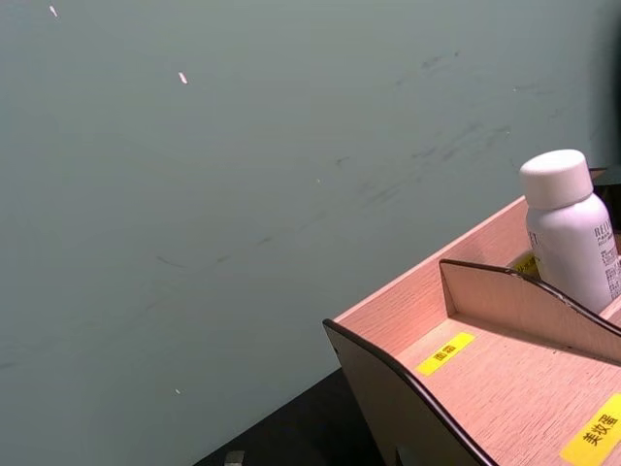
Report the point-to-point distance between the surface at (166, 221) and the surface at (231, 386).
a) 36.2 cm
b) 19.1 cm
Answer: b
camera to the surface at (48, 222) longer than camera to the surface at (231, 386)?
a) Yes
b) No
Answer: b
How far is the surface at (166, 221) from me, looking through this camera?
a) 20.8 cm
b) 36.7 cm
Answer: b
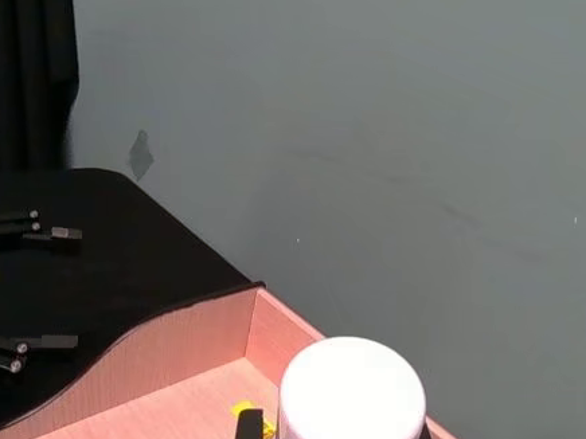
Report the point-to-point distance between the surface at (453, 16) and the surface at (252, 8).
a) 45.8 cm
b) 90.1 cm
c) 23.3 cm
d) 177.3 cm
Answer: c
camera to the surface at (230, 172) longer than camera to the surface at (453, 16)?
a) Yes
b) No
Answer: a
How far is the surface at (208, 105) from me, looking through this camera?
a) 127.9 cm
b) 62.8 cm
c) 30.8 cm
d) 260.6 cm
Answer: b
